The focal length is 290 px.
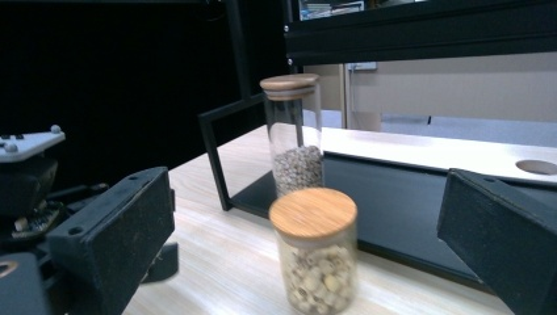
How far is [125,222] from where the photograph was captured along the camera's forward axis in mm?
67

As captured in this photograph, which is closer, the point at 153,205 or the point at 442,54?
the point at 153,205

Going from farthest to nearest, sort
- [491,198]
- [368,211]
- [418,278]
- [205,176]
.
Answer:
[205,176] → [368,211] → [418,278] → [491,198]

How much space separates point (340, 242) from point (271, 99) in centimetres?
16.7

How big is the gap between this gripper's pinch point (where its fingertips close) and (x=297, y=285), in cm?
14.0

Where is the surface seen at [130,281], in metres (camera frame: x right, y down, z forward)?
(-0.036, 0.031, 0.070)

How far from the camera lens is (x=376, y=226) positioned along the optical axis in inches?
11.86

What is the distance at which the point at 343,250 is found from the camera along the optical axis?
209 mm

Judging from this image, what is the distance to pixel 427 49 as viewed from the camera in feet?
1.094

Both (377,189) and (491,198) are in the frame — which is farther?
(377,189)

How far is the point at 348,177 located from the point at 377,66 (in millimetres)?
1606

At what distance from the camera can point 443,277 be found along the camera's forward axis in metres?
0.238

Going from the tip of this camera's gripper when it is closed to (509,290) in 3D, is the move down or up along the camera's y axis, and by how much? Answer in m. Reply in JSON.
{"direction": "down", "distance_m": 0.026}

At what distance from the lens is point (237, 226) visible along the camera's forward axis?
0.338m

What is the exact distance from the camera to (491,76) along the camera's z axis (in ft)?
4.879

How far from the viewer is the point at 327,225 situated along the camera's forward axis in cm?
20.6

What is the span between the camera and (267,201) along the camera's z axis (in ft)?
1.197

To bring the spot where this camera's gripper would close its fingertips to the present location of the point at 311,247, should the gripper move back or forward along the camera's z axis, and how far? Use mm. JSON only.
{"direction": "forward", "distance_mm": 90}

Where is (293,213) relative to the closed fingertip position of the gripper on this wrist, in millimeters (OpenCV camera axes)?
(3, 37, 112)

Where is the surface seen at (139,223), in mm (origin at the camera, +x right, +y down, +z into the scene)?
(-36, 17, 73)

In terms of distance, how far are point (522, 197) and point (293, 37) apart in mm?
399

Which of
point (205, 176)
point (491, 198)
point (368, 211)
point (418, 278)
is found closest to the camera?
point (491, 198)

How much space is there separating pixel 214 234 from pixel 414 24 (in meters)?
0.337

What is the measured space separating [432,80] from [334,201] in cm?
172.6

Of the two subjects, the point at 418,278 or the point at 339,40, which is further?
the point at 339,40

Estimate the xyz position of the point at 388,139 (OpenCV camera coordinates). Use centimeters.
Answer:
(21.3, -3.5, 55.3)

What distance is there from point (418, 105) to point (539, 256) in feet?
6.244
